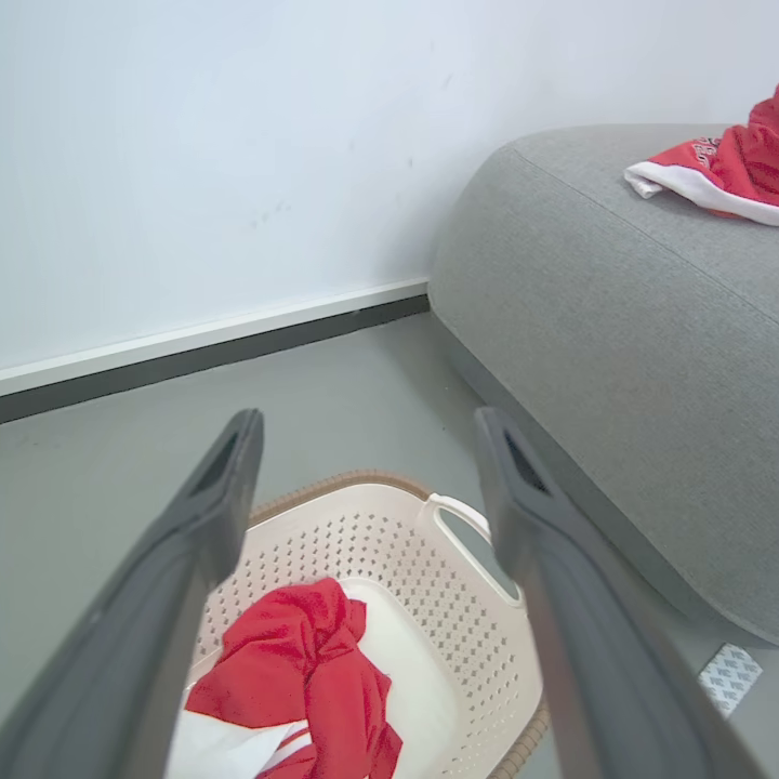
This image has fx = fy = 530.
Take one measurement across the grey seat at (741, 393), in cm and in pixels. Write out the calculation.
True span ≈ 38.2 cm
Edges: (741, 221), (741, 638)
Span in the image = 638 − 221 = 417 px
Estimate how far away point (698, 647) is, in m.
0.549
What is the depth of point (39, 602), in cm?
47.4
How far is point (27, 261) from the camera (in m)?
0.509
